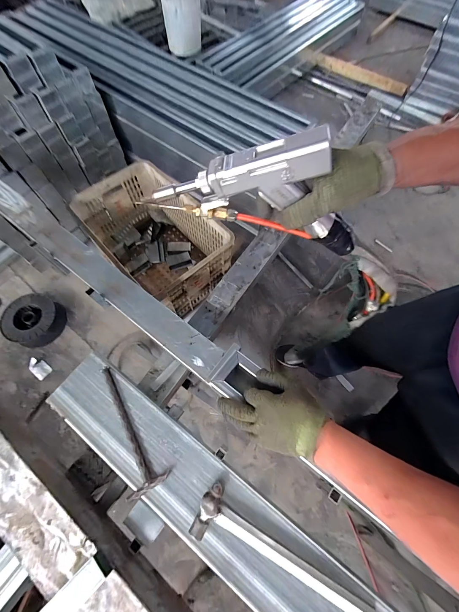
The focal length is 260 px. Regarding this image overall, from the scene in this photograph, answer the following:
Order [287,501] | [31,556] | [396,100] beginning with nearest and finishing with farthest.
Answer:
1. [31,556]
2. [287,501]
3. [396,100]

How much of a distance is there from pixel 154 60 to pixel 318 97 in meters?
1.65

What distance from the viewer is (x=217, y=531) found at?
1.673 ft

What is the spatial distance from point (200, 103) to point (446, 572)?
145.8 centimetres

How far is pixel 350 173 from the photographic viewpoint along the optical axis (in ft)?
0.98

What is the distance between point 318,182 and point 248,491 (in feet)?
1.87

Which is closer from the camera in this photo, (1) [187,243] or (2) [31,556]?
(2) [31,556]

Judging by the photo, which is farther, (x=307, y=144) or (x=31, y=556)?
(x=31, y=556)

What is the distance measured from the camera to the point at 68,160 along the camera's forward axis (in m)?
1.19

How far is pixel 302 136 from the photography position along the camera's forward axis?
0.894 feet

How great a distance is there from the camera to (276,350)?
1.33 meters

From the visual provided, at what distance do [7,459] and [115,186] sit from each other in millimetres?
880

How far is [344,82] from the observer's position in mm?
2094

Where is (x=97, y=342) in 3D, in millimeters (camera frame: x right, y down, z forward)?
(-671, 183, 1336)

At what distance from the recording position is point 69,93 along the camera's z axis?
1.03 m

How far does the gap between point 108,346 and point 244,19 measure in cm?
251.6

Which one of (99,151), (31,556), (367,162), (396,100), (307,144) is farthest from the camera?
(396,100)

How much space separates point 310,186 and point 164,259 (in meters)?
0.90

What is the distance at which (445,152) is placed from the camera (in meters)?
0.31

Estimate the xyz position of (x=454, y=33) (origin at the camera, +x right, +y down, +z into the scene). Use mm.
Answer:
(1335, -1613, 1563)

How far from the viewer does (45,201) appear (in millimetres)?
1210

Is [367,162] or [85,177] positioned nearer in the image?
[367,162]

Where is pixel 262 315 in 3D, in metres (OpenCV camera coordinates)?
(0.177, 0.049, 1.411)
